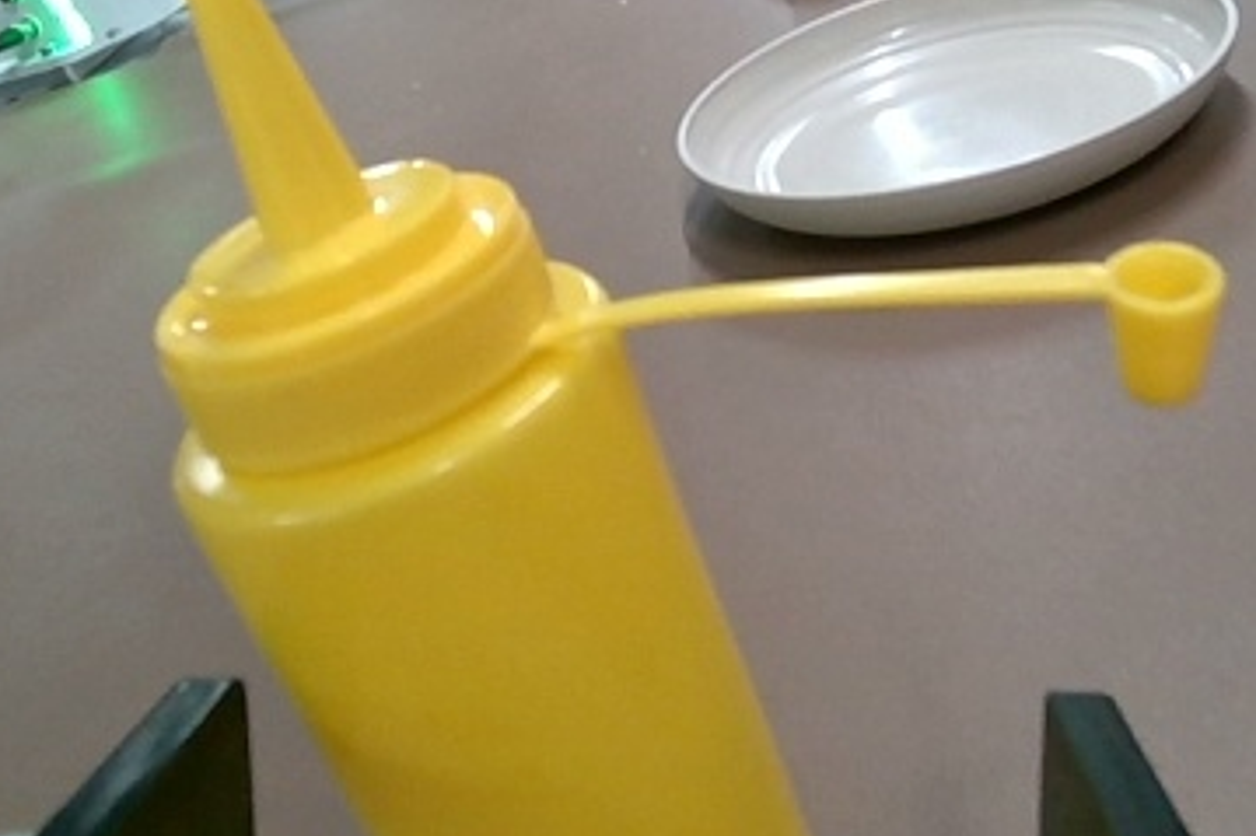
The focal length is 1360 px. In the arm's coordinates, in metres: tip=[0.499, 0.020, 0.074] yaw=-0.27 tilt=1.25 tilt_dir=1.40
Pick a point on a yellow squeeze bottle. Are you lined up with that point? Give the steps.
Yellow squeeze bottle: pixel (432, 501)
Going straight down, the gripper lands at: (658, 718)
Gap right in the picture ≈ -0.003 m
Gap up in the picture ≈ -0.024 m (measured in the arm's xy plane; from this camera angle, the point appears above the landing spot)
Picture right, in the arm's axes = (cos(yaw), sin(yaw)) = (cos(-0.27), sin(-0.27)) = (0.964, -0.267)
Picture up, in the arm's axes = (-sin(yaw), cos(yaw)) = (0.267, 0.964)
Move = gap right × picture right + gap up × picture up = -0.003 × (0.964, -0.267) + (-0.024) × (0.267, 0.964) = (-0.009, -0.022) m
New position = tip + move = (0.499, 0.020) + (-0.009, -0.022) = (0.490, -0.002) m
Length of the move = √((-0.009)² + (-0.022)²) = 0.024 m
Lined up (within 0.02 m)? 0.024 ≥ 0.02, so no
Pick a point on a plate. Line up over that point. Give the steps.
Plate: pixel (960, 99)
Going straight down, the gripper lands at: (658, 718)
Gap right in the picture ≈ 0.075 m
Gap up in the picture ≈ 0.353 m
Picture right, in the arm's axes = (cos(yaw), sin(yaw)) = (cos(-0.27), sin(-0.27)) = (0.964, -0.267)
Picture up, in the arm's axes = (-sin(yaw), cos(yaw)) = (0.267, 0.964)
Move = gap right × picture right + gap up × picture up = 0.075 × (0.964, -0.267) + 0.353 × (0.267, 0.964) = (0.167, 0.320) m
New position = tip + move = (0.499, 0.020) + (0.167, 0.320) = (0.666, 0.340) m
Length of the move = √(0.167² + 0.320²) = 0.361 m
Lined up before the move (within 0.02 m)? 0.361 ≥ 0.02, so no
